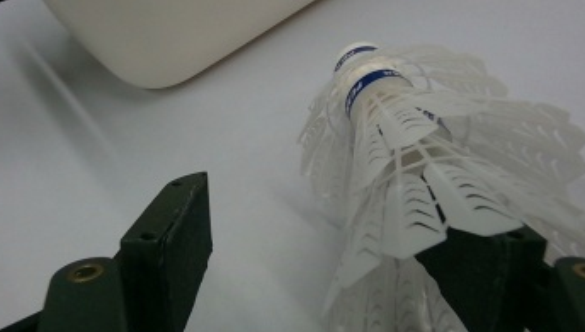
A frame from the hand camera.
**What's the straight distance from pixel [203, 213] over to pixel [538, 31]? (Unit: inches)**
About 7.4 in.

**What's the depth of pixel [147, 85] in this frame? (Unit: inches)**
About 7.8 in.

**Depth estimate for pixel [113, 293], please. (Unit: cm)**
About 5.9 cm.

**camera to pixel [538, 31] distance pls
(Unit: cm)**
About 18.7 cm.

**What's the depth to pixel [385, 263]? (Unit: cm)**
About 12.1 cm.

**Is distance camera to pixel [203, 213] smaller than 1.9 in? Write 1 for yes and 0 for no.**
0

